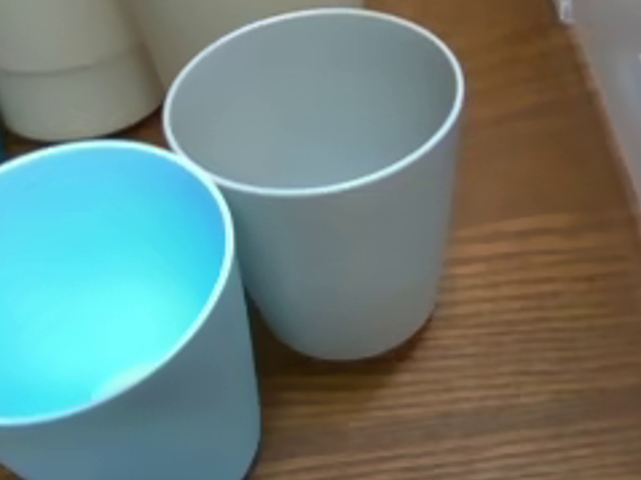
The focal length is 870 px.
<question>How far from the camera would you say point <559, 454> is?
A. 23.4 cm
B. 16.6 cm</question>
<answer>A.</answer>
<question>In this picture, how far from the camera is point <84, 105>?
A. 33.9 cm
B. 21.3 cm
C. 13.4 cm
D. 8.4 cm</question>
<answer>A.</answer>
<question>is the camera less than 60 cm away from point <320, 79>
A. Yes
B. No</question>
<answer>A.</answer>
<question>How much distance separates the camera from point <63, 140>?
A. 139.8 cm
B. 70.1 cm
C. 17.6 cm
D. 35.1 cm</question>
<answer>D.</answer>
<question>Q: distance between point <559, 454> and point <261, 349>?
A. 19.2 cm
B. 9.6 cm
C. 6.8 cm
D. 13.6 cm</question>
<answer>B.</answer>
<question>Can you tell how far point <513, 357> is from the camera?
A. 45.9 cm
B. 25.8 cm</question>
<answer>B.</answer>
